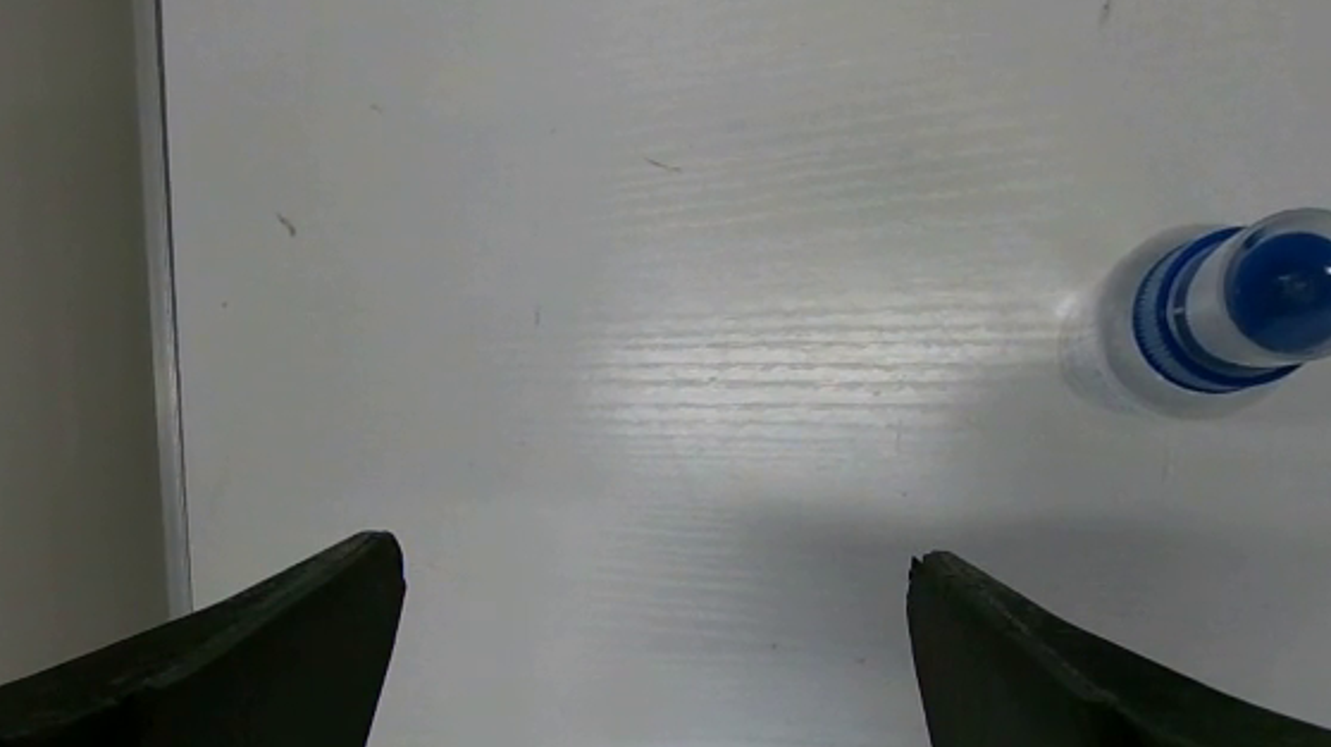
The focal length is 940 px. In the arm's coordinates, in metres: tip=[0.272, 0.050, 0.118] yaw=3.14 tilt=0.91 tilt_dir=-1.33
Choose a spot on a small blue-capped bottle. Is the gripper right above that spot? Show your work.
Small blue-capped bottle: pixel (1232, 311)
Spot straight below the gripper: (785, 515)
Gap right in the image ≈ 0.078 m
Gap up in the image ≈ 0.034 m
Image right, in the arm's axes = (cos(yaw), sin(yaw)) = (cos(3.14), sin(3.14)) = (-1.000, 0.002)
Image up, in the arm's axes = (-sin(yaw), cos(yaw)) = (-0.002, -1.000)
Move = gap right × image right + gap up × image up = 0.078 × (-1.000, 0.002) + 0.034 × (-0.002, -1.000) = (-0.078, -0.034) m
Goal = tip + move = (0.272, 0.050) + (-0.078, -0.034) = (0.194, 0.016) m
Distance to move = √((-0.078)² + (-0.034)²) = 0.085 m
Lined up (within 0.02 m)? 0.085 ≥ 0.02, so no
